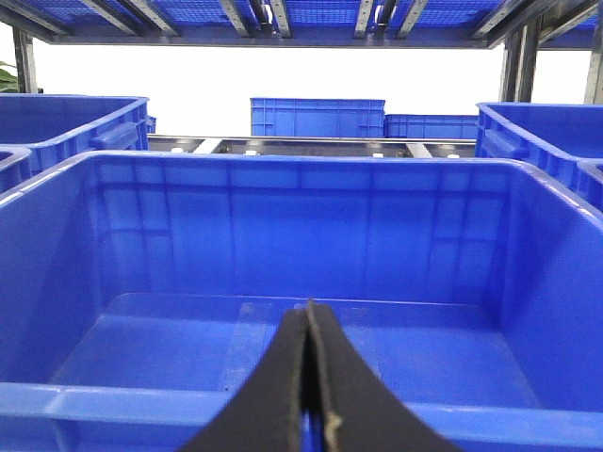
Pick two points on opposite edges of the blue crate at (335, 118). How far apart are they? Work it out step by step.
Physical size ≈ 42.4 cm
Opposite edges: (251, 116), (382, 119)
Size in pixels = √((382 − 251)² + (119 − 116)²) = 131 px
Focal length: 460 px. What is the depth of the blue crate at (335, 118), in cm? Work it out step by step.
Depth = focal length × physical size ÷ size in pixels = 460 × 42.4 ÷ 131 = 148.9 cm
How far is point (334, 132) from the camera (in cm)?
151.1
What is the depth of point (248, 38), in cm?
206.3
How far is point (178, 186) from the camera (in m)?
0.46
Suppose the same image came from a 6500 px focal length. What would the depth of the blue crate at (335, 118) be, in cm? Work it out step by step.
Depth = focal length × physical size ÷ size in pixels = 6500 × 42.4 ÷ 131 = 2103.8 cm
